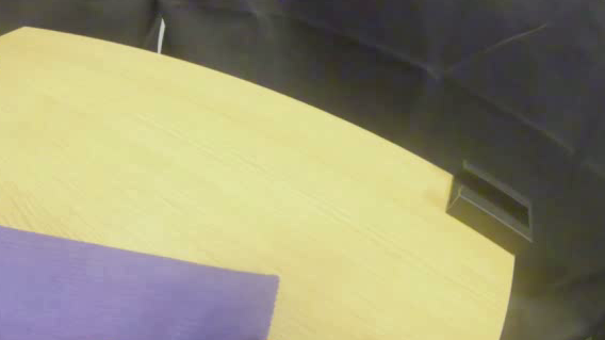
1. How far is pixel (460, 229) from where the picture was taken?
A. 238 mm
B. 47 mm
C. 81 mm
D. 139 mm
A
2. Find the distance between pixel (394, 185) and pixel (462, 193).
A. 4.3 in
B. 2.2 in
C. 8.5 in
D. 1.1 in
B
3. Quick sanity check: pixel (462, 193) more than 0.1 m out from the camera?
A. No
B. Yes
B
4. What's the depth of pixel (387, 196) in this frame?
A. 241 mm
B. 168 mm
A
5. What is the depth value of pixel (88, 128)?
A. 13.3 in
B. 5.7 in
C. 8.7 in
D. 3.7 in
C
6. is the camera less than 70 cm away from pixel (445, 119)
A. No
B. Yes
B
